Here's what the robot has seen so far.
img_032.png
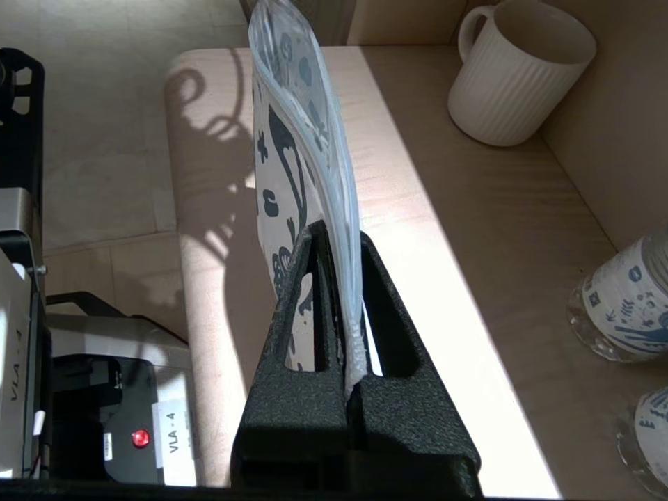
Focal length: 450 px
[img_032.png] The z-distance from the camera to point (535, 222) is 40.3cm.
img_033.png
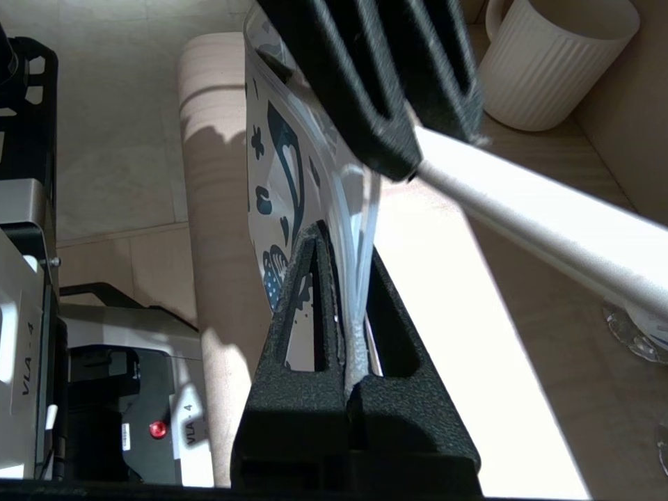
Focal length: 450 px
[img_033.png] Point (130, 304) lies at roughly 80.4cm from the camera.
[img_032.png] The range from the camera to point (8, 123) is 45.7cm.
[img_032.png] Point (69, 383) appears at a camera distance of 73.9cm.
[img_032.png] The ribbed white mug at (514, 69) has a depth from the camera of 37.5cm.
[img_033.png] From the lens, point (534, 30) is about 34.9cm away.
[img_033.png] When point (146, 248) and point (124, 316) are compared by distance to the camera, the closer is point (124, 316).
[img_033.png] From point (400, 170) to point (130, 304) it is 82.5cm.
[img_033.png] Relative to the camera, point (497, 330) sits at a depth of 31.3cm.
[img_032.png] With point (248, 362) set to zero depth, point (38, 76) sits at 21.9cm.
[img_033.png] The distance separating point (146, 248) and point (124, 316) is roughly 39.9cm.
